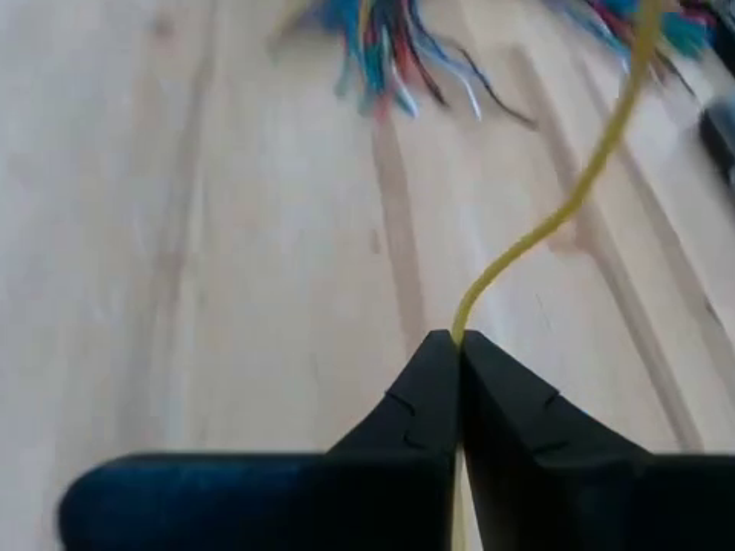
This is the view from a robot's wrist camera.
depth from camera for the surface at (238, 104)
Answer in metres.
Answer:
0.286 m
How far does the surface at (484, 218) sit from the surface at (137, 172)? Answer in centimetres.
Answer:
17.8 cm
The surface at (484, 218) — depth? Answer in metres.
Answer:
0.267 m
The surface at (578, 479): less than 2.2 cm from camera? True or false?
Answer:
false
